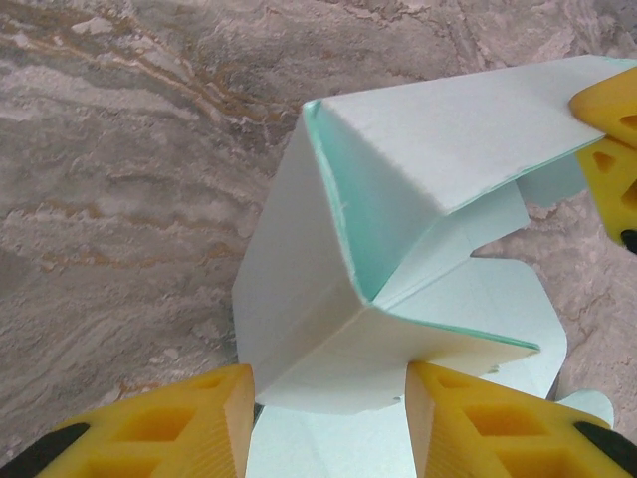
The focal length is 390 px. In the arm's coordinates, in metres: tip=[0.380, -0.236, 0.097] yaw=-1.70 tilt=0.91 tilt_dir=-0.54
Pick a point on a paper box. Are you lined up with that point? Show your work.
Paper box: pixel (328, 299)
Going straight down, the gripper lands at: (309, 386)
Offset right in the image ≈ -0.009 m, ignoring height (the point only appears right of the landing spot because of the viewpoint)
Offset up in the image ≈ 0.016 m
Image right, in the arm's axes = (cos(yaw), sin(yaw)) = (cos(-1.70), sin(-1.70)) = (-0.129, -0.992)
Image up, in the arm's axes = (-sin(yaw), cos(yaw)) = (0.992, -0.129)
Move = offset right × image right + offset up × image up = -0.009 × (-0.129, -0.992) + 0.016 × (0.992, -0.129) = (0.017, 0.007) m
Target = tip + move = (0.380, -0.236) + (0.017, 0.007) = (0.397, -0.229) m
Length of the move = √(0.017² + 0.007²) = 0.018 m
Lined up (within 0.02 m)? 0.018 < 0.02, so yes
